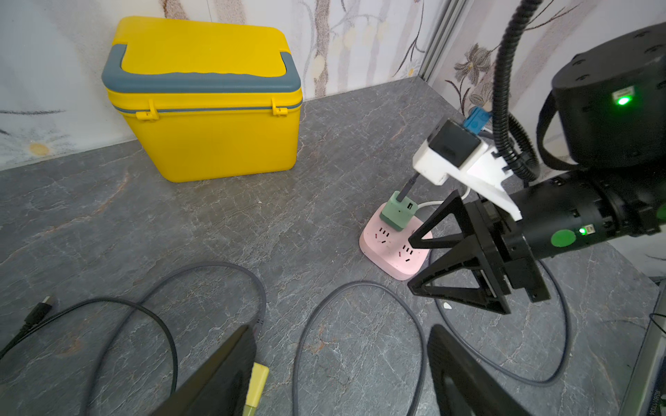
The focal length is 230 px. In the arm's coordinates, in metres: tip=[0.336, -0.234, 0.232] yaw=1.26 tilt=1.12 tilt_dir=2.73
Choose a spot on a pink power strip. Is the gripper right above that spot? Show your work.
Pink power strip: at (393, 248)
Going straight down, the gripper lands at: (299, 371)
Error right in the image ≈ 0.120 m
Error up in the image ≈ 0.142 m
Image right, in the arm's axes = (cos(yaw), sin(yaw)) = (cos(1.26), sin(1.26)) = (0.306, 0.952)
Image up, in the arm's axes = (-sin(yaw), cos(yaw)) = (-0.952, 0.306)
Move = error right × image right + error up × image up = 0.120 × (0.306, 0.952) + 0.142 × (-0.952, 0.306) = (-0.098, 0.158) m
Goal = tip + move = (0.336, -0.234) + (-0.098, 0.158) = (0.238, -0.076) m
Length of the move = √((-0.098)² + 0.158²) = 0.186 m
Lined up (within 0.02 m)? 0.186 ≥ 0.02, so no
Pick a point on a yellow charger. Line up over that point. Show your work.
Yellow charger: at (257, 385)
Going straight down, the gripper lands at: (299, 371)
Error right in the image ≈ -0.042 m
Error up in the image ≈ -0.013 m
Image right, in the arm's axes = (cos(yaw), sin(yaw)) = (cos(1.26), sin(1.26)) = (0.306, 0.952)
Image up, in the arm's axes = (-sin(yaw), cos(yaw)) = (-0.952, 0.306)
Move = error right × image right + error up × image up = -0.042 × (0.306, 0.952) + (-0.013) × (-0.952, 0.306) = (0.000, -0.044) m
Goal = tip + move = (0.336, -0.234) + (0.000, -0.044) = (0.336, -0.278) m
Length of the move = √(0.000² + (-0.044)²) = 0.044 m
Already lined up (within 0.02 m)? 0.044 ≥ 0.02, so no
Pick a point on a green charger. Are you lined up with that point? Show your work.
Green charger: at (398, 214)
Going straight down, the gripper lands at: (299, 371)
Error right in the image ≈ 0.119 m
Error up in the image ≈ 0.174 m
Image right, in the arm's axes = (cos(yaw), sin(yaw)) = (cos(1.26), sin(1.26)) = (0.306, 0.952)
Image up, in the arm's axes = (-sin(yaw), cos(yaw)) = (-0.952, 0.306)
Move = error right × image right + error up × image up = 0.119 × (0.306, 0.952) + 0.174 × (-0.952, 0.306) = (-0.129, 0.167) m
Goal = tip + move = (0.336, -0.234) + (-0.129, 0.167) = (0.207, -0.067) m
Length of the move = √((-0.129)² + 0.167²) = 0.211 m
Lined up (within 0.02 m)? 0.211 ≥ 0.02, so no
